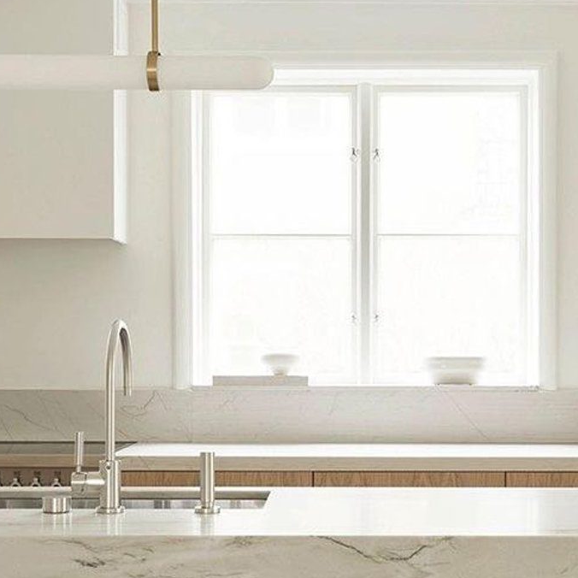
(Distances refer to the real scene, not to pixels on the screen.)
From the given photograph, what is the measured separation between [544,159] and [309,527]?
2.85m

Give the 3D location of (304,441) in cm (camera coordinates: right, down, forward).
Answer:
(6, 56, 499)

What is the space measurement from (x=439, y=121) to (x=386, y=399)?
1075mm

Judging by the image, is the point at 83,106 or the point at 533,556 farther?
the point at 83,106

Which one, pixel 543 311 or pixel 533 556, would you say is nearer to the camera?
pixel 533 556

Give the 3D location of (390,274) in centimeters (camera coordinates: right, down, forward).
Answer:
(38, -5, 516)

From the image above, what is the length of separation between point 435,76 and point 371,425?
1.33 meters

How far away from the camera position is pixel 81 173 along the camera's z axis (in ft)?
15.7

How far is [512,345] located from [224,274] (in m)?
1.12

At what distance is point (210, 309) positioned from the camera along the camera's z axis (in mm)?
5220

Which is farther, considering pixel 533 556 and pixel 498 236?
pixel 498 236

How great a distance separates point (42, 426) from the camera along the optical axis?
5059mm

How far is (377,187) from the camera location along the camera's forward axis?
5.17 m

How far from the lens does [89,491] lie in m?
2.80

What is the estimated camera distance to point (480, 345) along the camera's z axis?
5136 mm

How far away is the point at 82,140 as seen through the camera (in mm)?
4790

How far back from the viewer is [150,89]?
2662 millimetres

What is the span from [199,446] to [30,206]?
3.30ft

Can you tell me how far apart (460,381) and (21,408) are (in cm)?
161

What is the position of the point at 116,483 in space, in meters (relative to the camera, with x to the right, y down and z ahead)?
(-0.34, 0.38, 2.68)

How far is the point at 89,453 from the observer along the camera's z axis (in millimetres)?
4764
